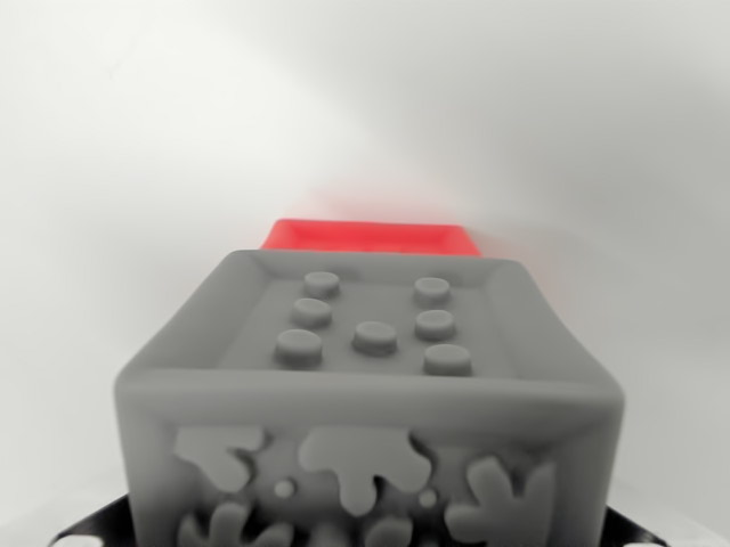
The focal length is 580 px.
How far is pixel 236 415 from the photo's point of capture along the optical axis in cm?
6.7

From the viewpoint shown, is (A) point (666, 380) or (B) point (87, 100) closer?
(B) point (87, 100)

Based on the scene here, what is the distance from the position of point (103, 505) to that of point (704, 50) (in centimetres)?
16.8

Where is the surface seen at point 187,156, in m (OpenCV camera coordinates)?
(-0.051, -0.033, 0.160)

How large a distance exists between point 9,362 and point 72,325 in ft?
0.080

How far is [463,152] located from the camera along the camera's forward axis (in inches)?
6.23

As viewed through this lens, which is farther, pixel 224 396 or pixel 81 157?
pixel 81 157

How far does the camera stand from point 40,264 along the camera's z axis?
169mm

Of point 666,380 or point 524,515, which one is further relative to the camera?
point 666,380

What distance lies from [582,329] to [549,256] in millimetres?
25

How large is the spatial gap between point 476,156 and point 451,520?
109mm

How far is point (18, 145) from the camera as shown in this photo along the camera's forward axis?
0.159 meters

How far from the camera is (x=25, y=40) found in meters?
0.152

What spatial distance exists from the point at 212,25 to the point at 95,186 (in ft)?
0.181

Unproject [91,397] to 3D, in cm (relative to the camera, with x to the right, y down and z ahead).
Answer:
(-8.8, 3.8, 18.1)

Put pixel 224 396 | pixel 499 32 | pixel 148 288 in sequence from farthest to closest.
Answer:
pixel 148 288
pixel 499 32
pixel 224 396

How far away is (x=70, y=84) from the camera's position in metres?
0.155

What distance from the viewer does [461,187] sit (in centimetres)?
16.1

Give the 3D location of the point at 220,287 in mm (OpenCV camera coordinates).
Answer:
(-24, 2, 92)

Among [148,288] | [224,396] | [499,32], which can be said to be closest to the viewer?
[224,396]

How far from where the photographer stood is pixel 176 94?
6.10 inches

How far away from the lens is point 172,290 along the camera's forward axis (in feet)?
0.559

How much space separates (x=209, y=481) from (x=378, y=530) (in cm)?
2.2
